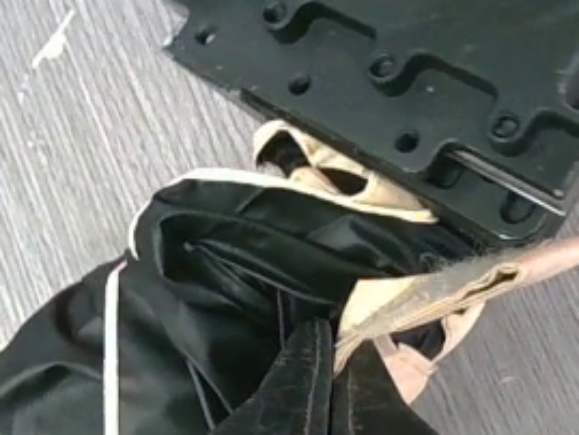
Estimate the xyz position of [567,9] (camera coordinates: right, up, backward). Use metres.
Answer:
(0.037, 0.027, -0.109)

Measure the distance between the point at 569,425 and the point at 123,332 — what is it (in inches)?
6.19

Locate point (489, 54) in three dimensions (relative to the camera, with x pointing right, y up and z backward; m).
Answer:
(0.027, 0.022, -0.113)

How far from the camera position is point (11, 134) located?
11.38 inches

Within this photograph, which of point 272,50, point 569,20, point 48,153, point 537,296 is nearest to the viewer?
point 569,20

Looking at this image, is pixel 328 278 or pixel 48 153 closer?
pixel 328 278

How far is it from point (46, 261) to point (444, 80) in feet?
0.625

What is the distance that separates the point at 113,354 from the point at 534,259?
2.86 inches

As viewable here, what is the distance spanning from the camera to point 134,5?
0.963 feet

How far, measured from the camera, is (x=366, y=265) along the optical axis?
141 mm

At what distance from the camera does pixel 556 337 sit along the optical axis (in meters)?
0.252

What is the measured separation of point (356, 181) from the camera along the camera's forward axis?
0.145 metres

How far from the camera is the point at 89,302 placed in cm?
15.1

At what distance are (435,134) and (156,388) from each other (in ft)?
0.206

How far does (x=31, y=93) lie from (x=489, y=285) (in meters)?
0.198

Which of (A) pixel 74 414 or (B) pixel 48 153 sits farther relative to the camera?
(B) pixel 48 153

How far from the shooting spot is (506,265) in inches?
5.40

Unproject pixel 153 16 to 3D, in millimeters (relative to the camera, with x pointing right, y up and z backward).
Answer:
(-46, 68, -292)

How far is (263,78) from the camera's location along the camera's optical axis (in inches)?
5.23

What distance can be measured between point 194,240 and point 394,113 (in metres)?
0.045

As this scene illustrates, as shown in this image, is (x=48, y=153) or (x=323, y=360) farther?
(x=48, y=153)

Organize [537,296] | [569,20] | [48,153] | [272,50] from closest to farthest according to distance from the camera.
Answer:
[569,20] < [272,50] < [537,296] < [48,153]

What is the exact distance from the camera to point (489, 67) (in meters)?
0.113
